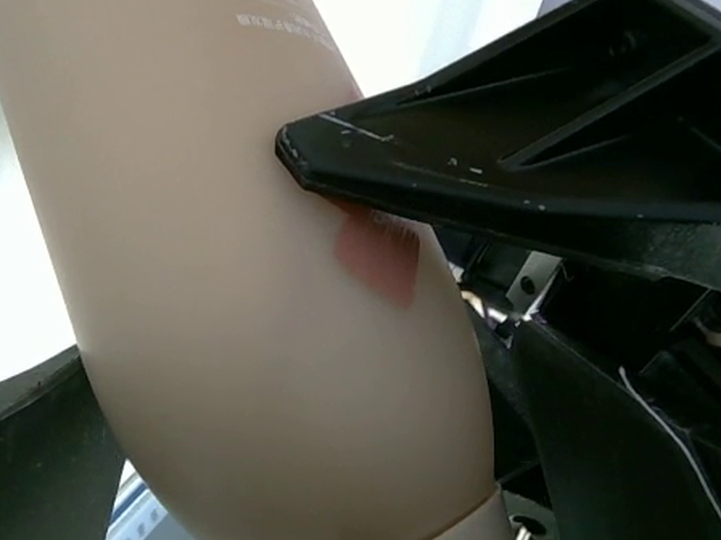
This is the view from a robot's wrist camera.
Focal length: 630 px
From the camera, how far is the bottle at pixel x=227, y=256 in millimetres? Maybe 87 mm.
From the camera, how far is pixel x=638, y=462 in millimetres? Maybe 89 mm.
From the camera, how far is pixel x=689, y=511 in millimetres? Maybe 77 mm.
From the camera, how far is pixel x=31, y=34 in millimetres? Maybe 96 mm.
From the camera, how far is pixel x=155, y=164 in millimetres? Maybe 89 mm.
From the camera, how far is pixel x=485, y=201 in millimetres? Maybe 96 mm.
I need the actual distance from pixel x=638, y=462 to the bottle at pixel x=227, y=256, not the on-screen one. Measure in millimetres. I get 64 mm.
